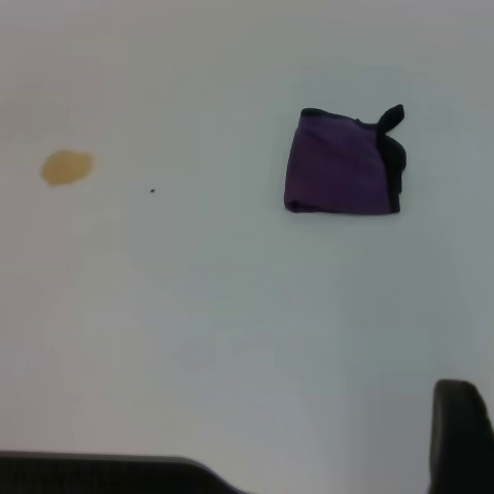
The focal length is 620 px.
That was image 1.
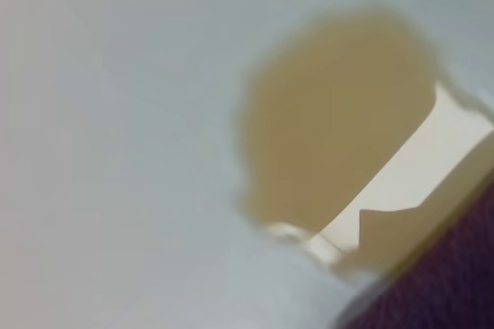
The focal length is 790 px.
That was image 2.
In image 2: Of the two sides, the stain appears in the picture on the right.
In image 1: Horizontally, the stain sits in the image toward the left.
